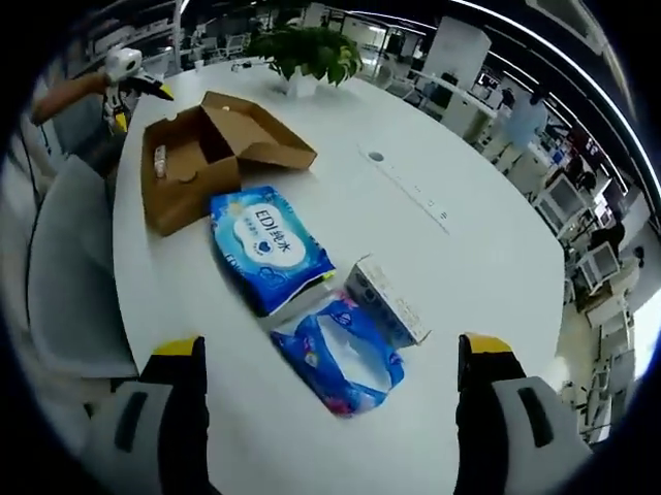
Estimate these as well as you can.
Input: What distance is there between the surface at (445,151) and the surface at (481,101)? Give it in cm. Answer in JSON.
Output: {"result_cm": 475.4}
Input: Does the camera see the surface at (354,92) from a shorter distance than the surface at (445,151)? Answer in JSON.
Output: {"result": false}
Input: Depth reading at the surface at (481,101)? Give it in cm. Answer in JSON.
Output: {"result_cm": 313.3}
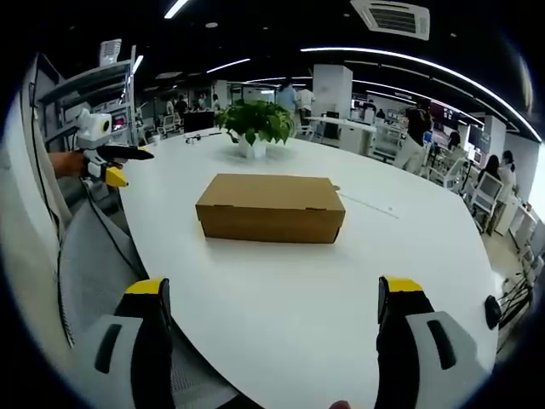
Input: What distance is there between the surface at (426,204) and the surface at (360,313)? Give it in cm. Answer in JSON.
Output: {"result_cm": 58.9}
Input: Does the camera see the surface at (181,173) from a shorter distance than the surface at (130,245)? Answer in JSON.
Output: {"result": false}
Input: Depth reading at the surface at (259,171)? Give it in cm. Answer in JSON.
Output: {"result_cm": 71.9}
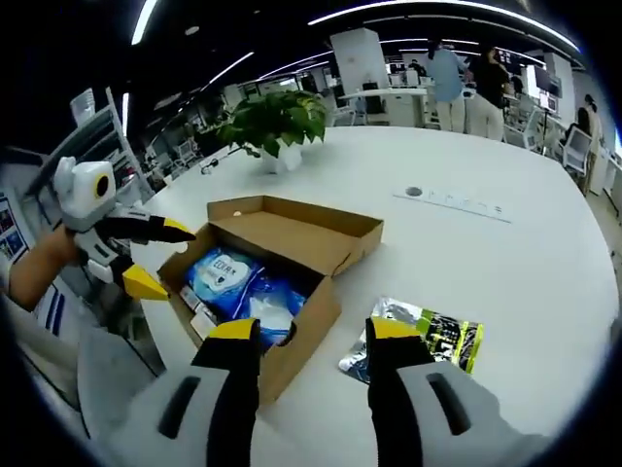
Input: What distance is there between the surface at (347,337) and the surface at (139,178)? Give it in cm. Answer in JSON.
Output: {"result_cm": 234.3}
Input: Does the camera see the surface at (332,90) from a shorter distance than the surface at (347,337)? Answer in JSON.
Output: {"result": false}
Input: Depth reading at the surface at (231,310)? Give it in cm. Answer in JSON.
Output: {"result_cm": 25.7}
